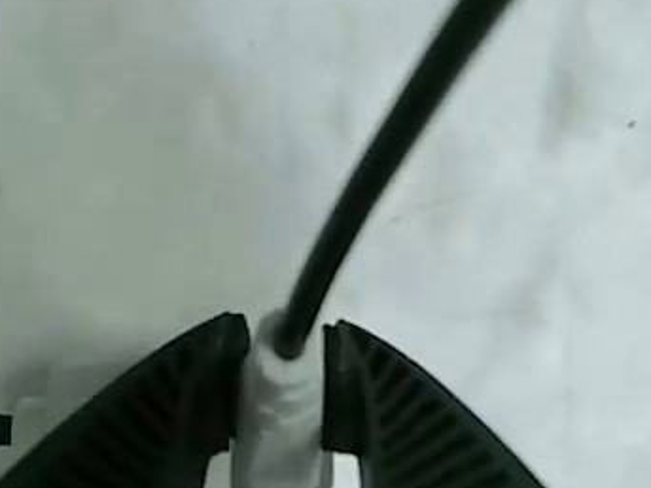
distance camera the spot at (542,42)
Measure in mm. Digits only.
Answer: 140
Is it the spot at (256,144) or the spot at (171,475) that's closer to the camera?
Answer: spot at (171,475)
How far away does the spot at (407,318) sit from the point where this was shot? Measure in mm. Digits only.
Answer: 152
